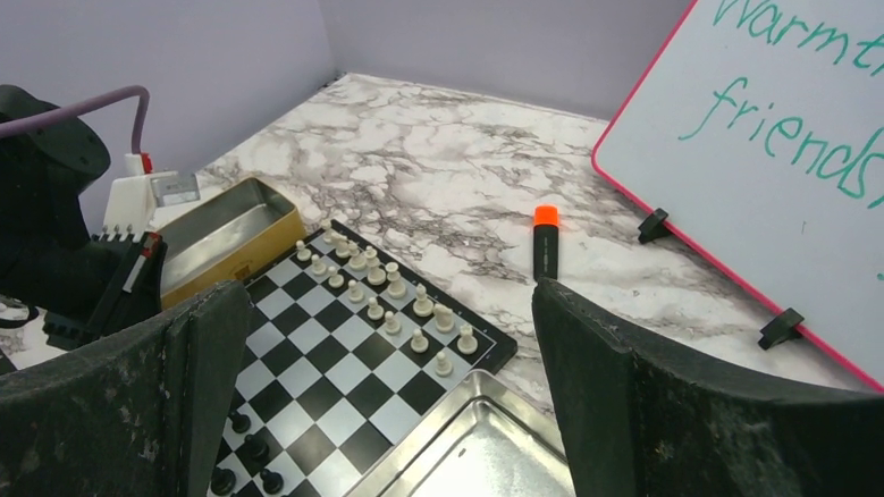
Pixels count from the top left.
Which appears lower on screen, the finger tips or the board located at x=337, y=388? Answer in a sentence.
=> In the picture, the board located at x=337, y=388 appears lower than the finger tips.
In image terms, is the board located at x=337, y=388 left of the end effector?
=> yep
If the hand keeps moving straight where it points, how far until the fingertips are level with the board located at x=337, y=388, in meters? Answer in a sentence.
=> Ignoring sideways offset, the board located at x=337, y=388 is ahead of the fingertips along the gripper's pointing direction by 0.089 m.
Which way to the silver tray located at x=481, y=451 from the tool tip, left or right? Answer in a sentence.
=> Aligning the TCP with the silver tray located at x=481, y=451 requires a shift to the right.
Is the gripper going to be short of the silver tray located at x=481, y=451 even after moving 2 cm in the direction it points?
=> yep
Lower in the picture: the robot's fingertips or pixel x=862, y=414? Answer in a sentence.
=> Pixel x=862, y=414 is lower in the picture.
